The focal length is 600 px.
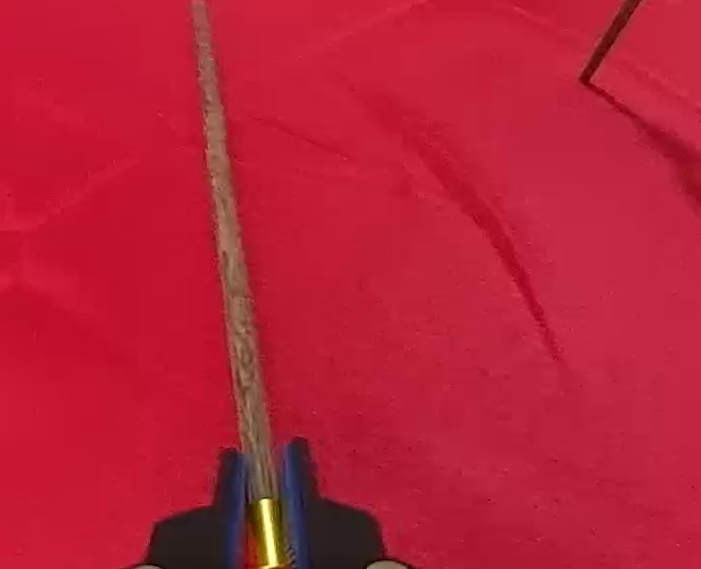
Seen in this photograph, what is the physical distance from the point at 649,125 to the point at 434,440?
174 mm

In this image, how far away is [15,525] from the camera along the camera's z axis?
0.377 ft

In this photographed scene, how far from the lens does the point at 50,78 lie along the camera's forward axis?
8.83 inches

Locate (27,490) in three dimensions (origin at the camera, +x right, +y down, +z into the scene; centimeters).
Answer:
(-7.6, 4.9, 12.1)

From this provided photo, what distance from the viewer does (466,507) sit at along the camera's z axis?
128 mm

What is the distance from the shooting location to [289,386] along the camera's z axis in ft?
0.471

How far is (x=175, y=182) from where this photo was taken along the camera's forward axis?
0.185m

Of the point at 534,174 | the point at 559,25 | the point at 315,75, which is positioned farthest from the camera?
the point at 559,25

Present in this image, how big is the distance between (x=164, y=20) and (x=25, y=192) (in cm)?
12.1

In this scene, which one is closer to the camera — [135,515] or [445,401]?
[135,515]

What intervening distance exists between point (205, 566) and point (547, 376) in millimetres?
103

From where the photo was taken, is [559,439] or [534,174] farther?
[534,174]

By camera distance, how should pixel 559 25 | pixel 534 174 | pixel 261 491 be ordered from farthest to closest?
pixel 559 25, pixel 534 174, pixel 261 491

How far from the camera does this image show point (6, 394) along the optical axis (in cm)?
13.5

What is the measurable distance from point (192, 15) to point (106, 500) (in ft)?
0.737

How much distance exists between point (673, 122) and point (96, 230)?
0.774ft

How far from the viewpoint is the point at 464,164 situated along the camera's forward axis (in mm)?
198

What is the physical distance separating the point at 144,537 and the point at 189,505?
0.041 ft

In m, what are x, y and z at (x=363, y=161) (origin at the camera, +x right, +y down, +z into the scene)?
(0.005, -0.041, 0.196)

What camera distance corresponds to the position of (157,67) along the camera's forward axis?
0.228 meters

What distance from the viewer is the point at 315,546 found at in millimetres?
86

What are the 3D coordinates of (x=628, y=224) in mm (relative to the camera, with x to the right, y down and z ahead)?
(95, -21, 187)

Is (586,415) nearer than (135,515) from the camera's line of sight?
No
